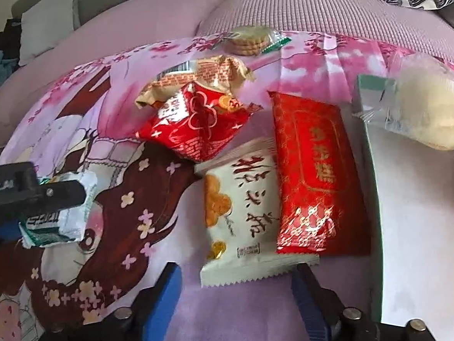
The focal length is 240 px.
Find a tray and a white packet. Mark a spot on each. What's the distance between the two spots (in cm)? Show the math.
Tray: pixel (424, 241), depth ≈ 11.1 cm
White packet: pixel (246, 218), depth ≈ 12.8 cm
Gap across the image ≈ 11.2 cm
Depth gap = 12.8 − 11.1 = 1.7 cm
Distance = √(gap across the image² + depth gap²) = √(11.2² + 1.7²) = 11.3 cm
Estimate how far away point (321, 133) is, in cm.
14.0
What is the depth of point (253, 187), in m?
0.133
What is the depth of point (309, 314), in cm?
8.1
